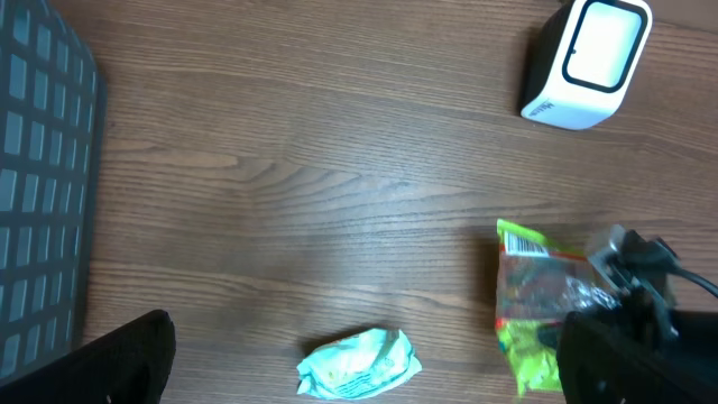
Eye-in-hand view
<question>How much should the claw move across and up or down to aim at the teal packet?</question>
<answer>left by 3 millimeters, down by 221 millimeters</answer>
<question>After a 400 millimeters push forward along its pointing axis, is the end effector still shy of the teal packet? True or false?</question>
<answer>false</answer>
